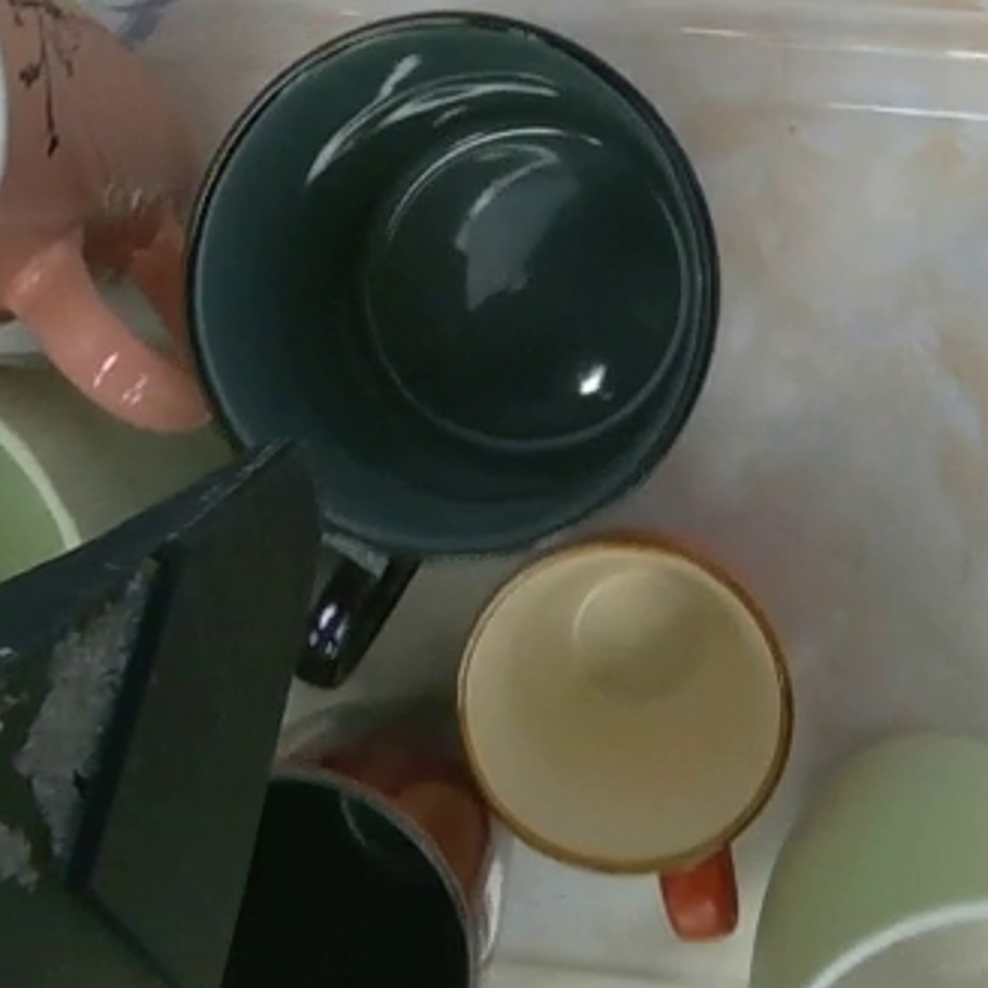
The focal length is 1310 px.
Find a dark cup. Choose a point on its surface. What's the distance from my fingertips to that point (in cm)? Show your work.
Where the fingertips would meet: at (647, 486), depth ~ 14.9 cm
Dark cup: at (453, 233), depth ~ 29.5 cm
Forward = object depth - fingertip depth = 29.5 - 14.9 = 14.6 cm
Right of the fingertips ~ -4.4 cm
Down from the fingertips ~ -3.8 cm
Distance = sqrt(forward**2 + right**2 + down**2) = sqrt(14.6**2 + (-4.4)**2 + (-3.8)**2) = 15.7 cm
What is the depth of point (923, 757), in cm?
27.3
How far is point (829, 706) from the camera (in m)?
0.298
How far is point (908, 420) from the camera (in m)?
0.295
